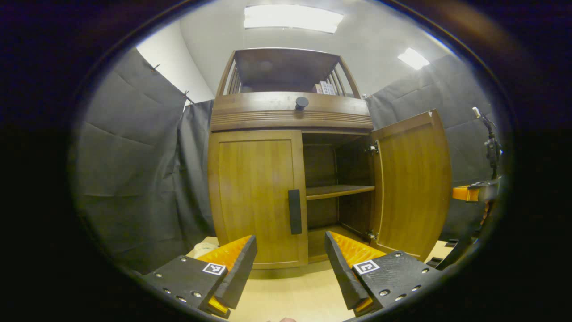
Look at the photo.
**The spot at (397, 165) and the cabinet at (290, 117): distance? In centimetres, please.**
It's about 42.6 cm.

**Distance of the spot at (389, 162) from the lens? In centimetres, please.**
The spot at (389, 162) sits about 43.4 cm away.

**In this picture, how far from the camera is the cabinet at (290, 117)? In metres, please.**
0.433 m or so.

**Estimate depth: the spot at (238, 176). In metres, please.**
Around 0.389 m.

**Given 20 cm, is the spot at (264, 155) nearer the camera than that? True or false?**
false

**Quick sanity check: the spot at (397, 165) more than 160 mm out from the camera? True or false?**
true

